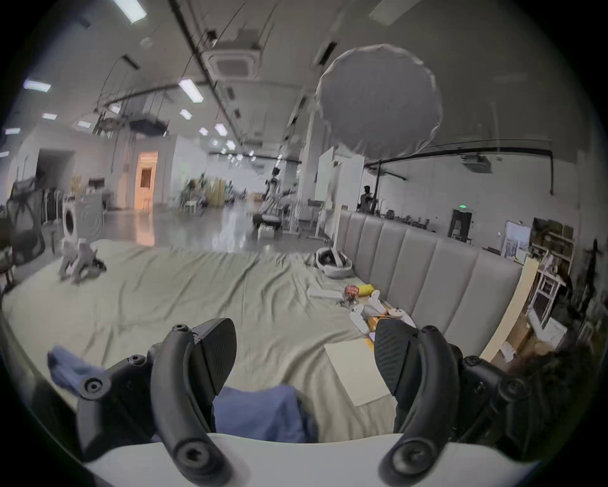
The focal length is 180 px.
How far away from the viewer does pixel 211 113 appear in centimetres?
566.1

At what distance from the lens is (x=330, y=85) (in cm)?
86.1

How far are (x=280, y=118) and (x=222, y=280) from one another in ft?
26.225

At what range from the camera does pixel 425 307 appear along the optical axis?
1.815ft

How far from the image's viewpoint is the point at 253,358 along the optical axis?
407 mm

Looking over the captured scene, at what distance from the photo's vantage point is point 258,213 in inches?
169.89

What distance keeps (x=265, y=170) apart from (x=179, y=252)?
22.315 feet

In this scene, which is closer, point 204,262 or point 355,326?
point 355,326

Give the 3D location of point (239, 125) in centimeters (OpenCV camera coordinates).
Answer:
(-286.8, -526.8, 661.1)

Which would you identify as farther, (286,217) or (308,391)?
(286,217)

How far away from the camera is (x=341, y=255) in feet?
3.837

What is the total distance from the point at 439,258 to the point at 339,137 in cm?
105.1

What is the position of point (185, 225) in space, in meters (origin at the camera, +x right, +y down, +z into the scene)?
(-2.980, -0.471, 3.902)

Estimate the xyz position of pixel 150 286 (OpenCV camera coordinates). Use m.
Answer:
(-0.640, 0.178, 0.562)

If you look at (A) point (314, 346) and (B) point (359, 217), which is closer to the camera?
(A) point (314, 346)

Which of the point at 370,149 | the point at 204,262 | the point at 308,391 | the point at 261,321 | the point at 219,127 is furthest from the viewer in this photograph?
the point at 219,127

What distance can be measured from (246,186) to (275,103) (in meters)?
3.697

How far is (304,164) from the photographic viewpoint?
5883mm

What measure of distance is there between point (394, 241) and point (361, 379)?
56.7 centimetres

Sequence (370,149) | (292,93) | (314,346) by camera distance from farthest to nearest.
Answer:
(292,93), (370,149), (314,346)

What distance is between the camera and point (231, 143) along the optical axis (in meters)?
6.647

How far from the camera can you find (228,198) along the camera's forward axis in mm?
6805

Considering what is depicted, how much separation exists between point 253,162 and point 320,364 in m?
7.718
